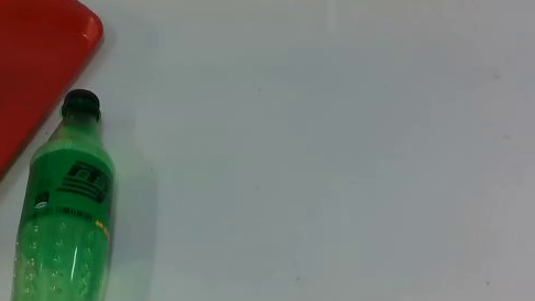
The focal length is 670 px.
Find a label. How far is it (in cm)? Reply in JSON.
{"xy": [71, 184], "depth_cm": 44.8}
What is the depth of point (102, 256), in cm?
44.2
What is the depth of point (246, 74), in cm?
60.3
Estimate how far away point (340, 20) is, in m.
0.649
